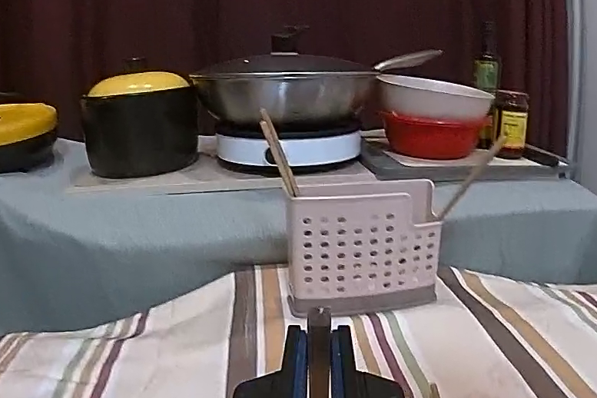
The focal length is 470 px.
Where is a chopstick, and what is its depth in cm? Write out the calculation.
Location: (265, 121)
Edges: (260, 109), (295, 197)
Size in the image = sqrt((295 - 260)^2 + (197 - 109)^2) = 95 px
Real size ≈ 10.3 cm
Depth = focal length * real size / size in the image = 470 * 10.3 / 95 = 51.0 cm
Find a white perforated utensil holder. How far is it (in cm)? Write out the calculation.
Location: (363, 243)
Edges: (288, 250), (439, 245)
Size in the image = sqrt((439 - 288)^2 + (250 - 245)^2) = 151 px
Real size ≈ 18.5 cm
Depth = focal length * real size / size in the image = 470 * 18.5 / 151 = 57.6 cm
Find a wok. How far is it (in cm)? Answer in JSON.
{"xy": [303, 90], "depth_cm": 68.6}
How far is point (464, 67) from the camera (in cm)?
120.0
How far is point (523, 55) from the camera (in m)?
1.024
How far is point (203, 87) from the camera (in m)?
0.728
